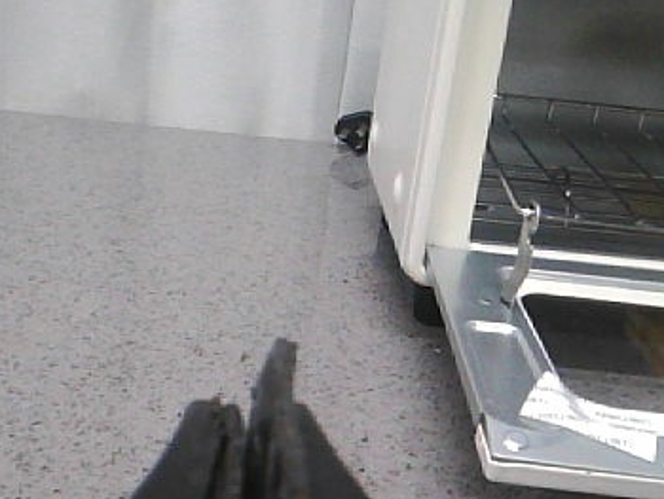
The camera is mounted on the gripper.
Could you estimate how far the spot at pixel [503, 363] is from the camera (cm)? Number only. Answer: 31.5
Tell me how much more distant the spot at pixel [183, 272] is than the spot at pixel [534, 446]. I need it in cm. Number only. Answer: 19.6
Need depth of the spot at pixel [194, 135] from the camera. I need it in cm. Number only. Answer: 75.7
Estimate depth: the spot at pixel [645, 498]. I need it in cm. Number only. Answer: 26.7
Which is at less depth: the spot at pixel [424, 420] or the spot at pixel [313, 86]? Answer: spot at pixel [424, 420]
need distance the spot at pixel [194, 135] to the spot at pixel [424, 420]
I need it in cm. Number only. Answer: 46.2
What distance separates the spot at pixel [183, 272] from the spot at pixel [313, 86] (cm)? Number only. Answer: 34.2
